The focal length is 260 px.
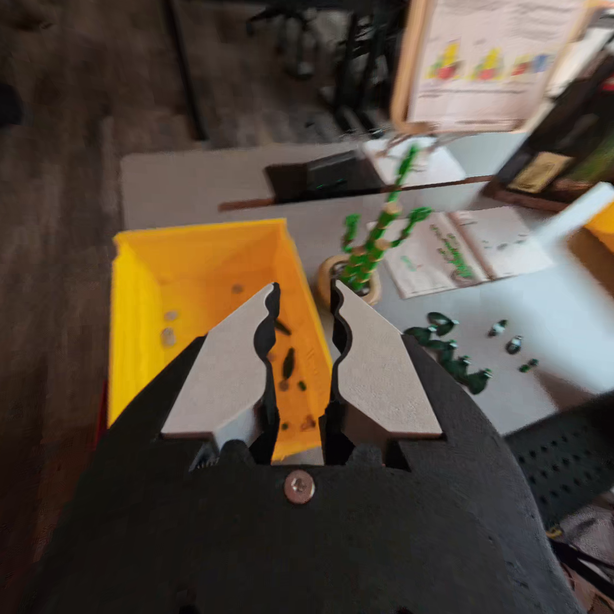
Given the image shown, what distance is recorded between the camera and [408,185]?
597 millimetres

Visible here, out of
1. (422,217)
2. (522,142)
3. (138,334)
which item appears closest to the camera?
(422,217)

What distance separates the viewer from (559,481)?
345 mm

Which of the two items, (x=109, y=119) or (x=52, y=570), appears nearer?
(x=52, y=570)

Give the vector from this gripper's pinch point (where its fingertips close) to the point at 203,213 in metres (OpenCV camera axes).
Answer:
(-0.192, -0.160, 0.325)

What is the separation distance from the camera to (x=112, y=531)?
4.5cm

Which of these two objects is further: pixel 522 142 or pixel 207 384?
pixel 522 142

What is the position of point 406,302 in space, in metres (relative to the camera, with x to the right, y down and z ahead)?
(0.178, -0.008, 0.458)

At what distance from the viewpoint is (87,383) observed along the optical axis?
0.975 meters

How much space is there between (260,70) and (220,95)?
51.8cm

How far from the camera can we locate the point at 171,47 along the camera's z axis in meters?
2.044

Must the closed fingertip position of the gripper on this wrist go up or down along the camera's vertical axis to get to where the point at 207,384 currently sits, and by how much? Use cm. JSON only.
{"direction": "down", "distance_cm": 3.7}

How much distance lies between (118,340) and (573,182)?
35.26 inches

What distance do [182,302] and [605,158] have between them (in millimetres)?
857

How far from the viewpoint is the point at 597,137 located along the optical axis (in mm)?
491

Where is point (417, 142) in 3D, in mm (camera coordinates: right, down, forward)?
(288, -431, 673)

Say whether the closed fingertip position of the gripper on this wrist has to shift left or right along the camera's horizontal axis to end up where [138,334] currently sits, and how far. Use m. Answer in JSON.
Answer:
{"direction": "left", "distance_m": 0.200}

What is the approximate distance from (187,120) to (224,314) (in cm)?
191.4

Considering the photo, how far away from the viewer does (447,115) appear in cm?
46.5

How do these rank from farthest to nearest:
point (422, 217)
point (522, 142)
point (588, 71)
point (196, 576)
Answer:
point (522, 142) → point (588, 71) → point (422, 217) → point (196, 576)

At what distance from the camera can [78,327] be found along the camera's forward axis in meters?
1.054

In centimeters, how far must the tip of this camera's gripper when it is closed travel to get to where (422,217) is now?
18.7

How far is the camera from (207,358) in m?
0.085

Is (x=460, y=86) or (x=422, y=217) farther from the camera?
(x=460, y=86)

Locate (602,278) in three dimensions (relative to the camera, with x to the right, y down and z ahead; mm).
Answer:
(641, -62, 560)

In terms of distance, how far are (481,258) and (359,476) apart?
1.976 feet

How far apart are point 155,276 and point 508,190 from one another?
76.6 centimetres
